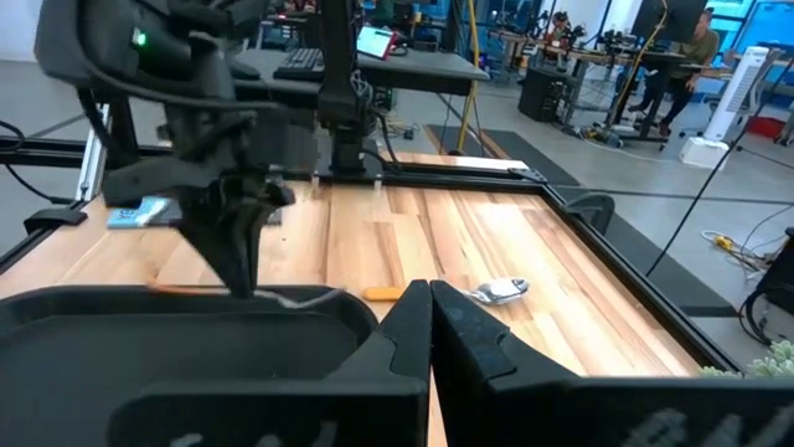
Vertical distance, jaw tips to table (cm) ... 23.3
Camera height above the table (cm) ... 30.4
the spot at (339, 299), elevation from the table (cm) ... 2.4
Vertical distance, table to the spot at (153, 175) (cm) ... 19.2
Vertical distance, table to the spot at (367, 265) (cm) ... 0.0
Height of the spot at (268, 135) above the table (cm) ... 19.6
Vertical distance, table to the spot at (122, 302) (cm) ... 1.6
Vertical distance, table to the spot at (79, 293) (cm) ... 2.4
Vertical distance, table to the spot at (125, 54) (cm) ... 25.0
